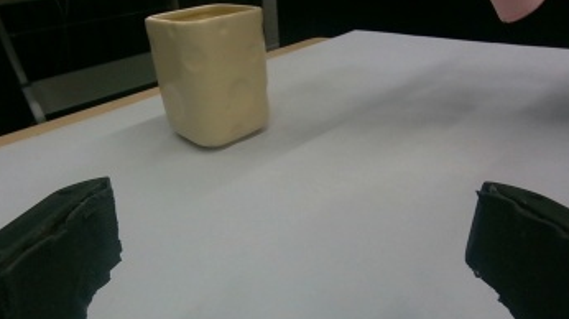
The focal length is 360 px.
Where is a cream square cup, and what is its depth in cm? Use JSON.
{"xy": [209, 73], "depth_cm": 29.0}
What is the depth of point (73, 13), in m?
1.58
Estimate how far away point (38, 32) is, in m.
1.51
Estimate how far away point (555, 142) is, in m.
0.29
